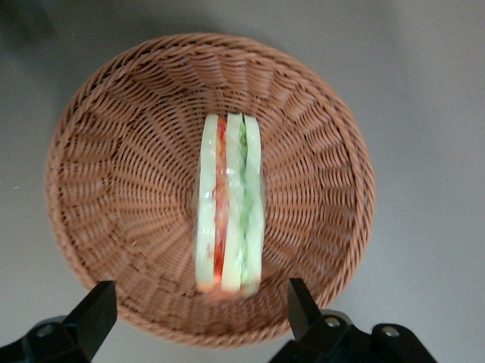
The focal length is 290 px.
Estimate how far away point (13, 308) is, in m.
0.355
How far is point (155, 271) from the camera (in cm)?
32.8
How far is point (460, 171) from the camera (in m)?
0.303
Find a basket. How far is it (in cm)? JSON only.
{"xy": [98, 175], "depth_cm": 29.4}
